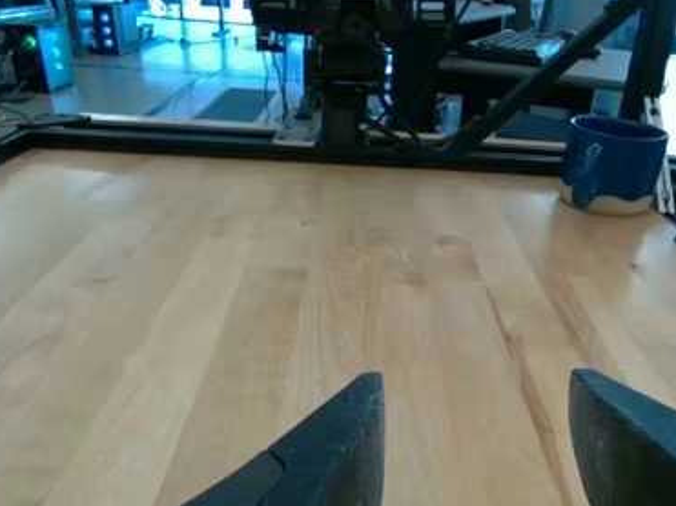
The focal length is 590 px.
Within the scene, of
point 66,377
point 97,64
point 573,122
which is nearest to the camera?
point 66,377

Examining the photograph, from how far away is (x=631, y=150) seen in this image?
56.5 cm

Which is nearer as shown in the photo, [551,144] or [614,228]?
[614,228]

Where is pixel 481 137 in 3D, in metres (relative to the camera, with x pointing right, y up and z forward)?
(0.184, 0.147, 0.741)

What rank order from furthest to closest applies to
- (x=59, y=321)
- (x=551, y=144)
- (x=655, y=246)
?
1. (x=551, y=144)
2. (x=655, y=246)
3. (x=59, y=321)

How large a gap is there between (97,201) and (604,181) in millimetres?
501

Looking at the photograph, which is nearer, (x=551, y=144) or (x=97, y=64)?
(x=551, y=144)

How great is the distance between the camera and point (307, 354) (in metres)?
0.367

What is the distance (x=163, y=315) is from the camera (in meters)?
0.409

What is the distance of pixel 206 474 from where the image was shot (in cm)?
27.9

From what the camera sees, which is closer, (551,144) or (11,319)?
(11,319)

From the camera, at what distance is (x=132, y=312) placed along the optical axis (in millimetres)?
414

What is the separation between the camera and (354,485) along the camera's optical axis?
2.99 inches

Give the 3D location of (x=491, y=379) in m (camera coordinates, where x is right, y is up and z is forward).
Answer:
(0.092, -0.076, 0.342)

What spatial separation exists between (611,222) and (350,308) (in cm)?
32.8

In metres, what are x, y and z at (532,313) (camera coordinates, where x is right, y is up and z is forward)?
(0.142, -0.044, 0.414)

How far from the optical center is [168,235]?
52.9 cm

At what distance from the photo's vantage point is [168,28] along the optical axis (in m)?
4.807

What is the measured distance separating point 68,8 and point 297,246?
4574 millimetres

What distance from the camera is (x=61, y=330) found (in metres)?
0.392

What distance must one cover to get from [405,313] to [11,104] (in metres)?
3.939

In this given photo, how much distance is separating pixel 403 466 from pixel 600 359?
0.538 feet

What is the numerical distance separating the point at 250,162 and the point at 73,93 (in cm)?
339.3
